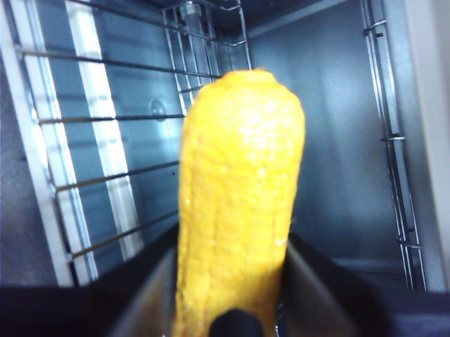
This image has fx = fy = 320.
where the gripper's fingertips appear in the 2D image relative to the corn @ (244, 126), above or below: Below.
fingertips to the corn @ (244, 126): 5.6 centimetres.
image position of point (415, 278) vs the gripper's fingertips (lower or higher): Lower.
